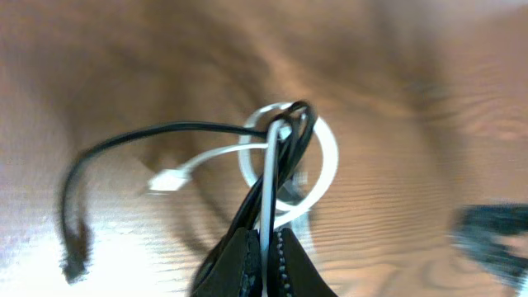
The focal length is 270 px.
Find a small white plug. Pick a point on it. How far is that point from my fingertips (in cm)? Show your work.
Where the fingertips would meet: at (263, 243), depth ≈ 9.5 cm
Small white plug: at (171, 178), depth ≈ 18.4 cm
Forward = object depth - fingertip depth = 18.4 - 9.5 = 8.9 cm
Right of the fingertips ≈ -6.4 cm
Down from the fingertips ≈ -1.3 cm
Total distance = √(forward² + right² + down²) = √(8.9² + (-6.4)² + (-1.3)²) = 11.0 cm
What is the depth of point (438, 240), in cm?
36.4
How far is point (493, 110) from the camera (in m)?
0.438
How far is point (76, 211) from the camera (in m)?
0.157
